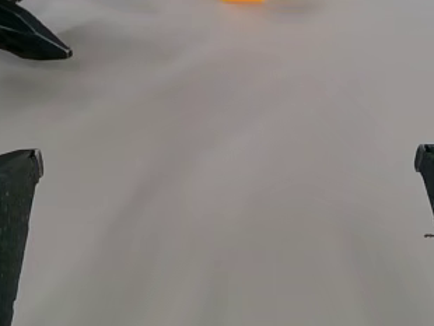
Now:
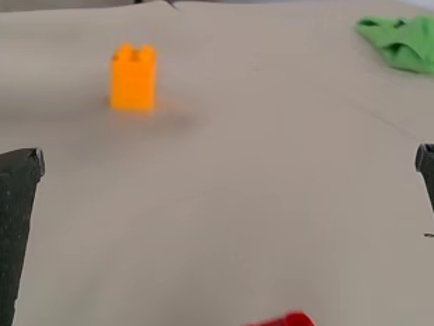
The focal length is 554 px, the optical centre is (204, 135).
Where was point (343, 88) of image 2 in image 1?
out of view
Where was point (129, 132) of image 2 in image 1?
[244, 22]
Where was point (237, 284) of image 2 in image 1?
[395, 162]
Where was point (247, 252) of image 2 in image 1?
[398, 130]
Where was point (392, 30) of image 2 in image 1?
out of view
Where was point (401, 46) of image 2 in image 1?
out of view
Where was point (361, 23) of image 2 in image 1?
out of view
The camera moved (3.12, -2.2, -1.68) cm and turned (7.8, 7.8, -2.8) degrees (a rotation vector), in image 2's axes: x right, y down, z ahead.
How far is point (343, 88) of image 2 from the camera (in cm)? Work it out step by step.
Same point in image 1: out of view, so can't triangulate
Depth by eye: about 51.4 cm
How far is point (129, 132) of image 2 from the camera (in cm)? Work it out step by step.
Same point in image 1: (244, 22)
Lens distortion: small
Corrected for the turn = (244, 22) rotated by (-7.8, -7.8, 2.8) degrees = (172, 99)
Disparity in x = 172 - 129 = 43 px
Pixels from centre = 172 - 204 = -32 px
Depth = (focal length * move right - pixels from centre * move ahead) / disparity = (554 * 3.12 - (-32) * (-1.68)) / 43 = (1728.48 - 53.76) / 43 = 1674.72 / 43 = 38.9 cm
